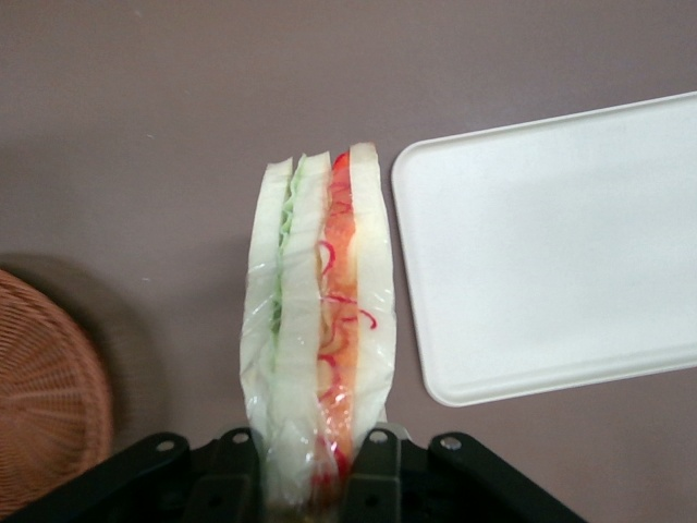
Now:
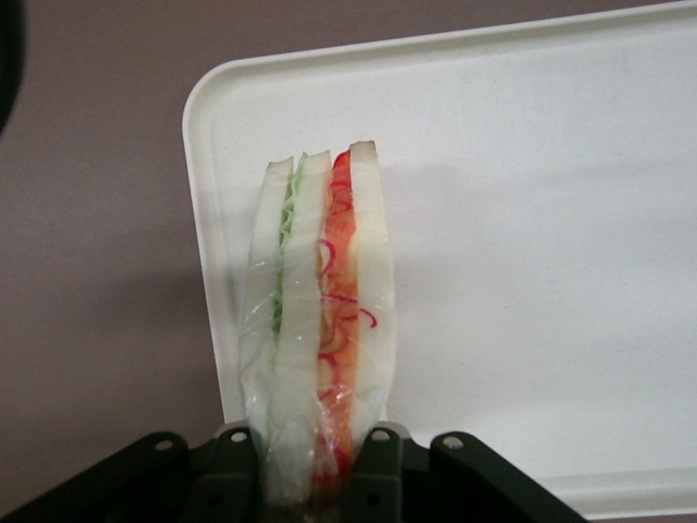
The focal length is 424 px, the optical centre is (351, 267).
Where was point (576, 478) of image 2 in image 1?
[613, 358]
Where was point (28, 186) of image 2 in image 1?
hidden
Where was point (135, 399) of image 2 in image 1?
hidden
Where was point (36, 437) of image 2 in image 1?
hidden
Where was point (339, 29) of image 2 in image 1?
[471, 115]
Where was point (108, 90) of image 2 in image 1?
hidden
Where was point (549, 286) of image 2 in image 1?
[593, 250]
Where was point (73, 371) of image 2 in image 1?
hidden
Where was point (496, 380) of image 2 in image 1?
[566, 305]
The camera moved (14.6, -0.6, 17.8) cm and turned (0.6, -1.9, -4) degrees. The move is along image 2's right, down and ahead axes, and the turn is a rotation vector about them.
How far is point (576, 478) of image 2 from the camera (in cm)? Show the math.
In image 1: (613, 358)
Lens distortion: small
Without the rotation = (613, 358) rotated by (-0.6, 1.9, 4) degrees = (626, 384)
Shift in y = 384 - 478 = -94 px
Pixels from centre = 384 - 267 = 117 px
Depth = (focal length · move down - pixels from centre · move ahead) / shift = (424 · (-0.6) - 117 · 17.8) / (-94) = (-254.4 - 2082.6) / (-94) = -2337 / (-94) = 24.9 cm
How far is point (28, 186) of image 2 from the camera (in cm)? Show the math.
In image 1: hidden, so can't triangulate
Estimated depth ≈ 24.2 cm
